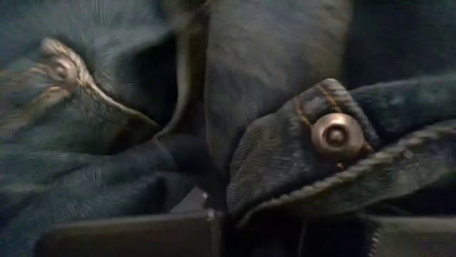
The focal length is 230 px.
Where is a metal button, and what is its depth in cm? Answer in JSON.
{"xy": [338, 135], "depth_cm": 6.2}
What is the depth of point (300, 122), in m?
0.067
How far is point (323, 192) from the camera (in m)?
0.061
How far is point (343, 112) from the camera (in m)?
0.064
